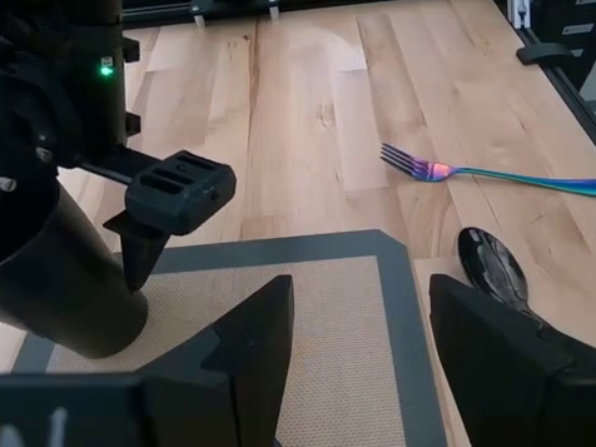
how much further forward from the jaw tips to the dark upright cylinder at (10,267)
7.5 centimeters
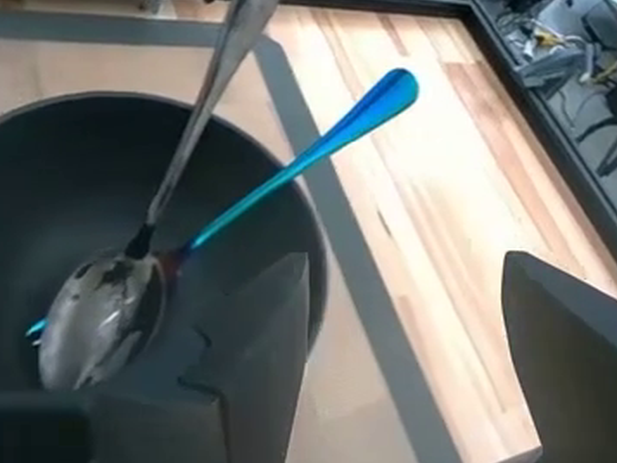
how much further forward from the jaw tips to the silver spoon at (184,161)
13.5 centimeters
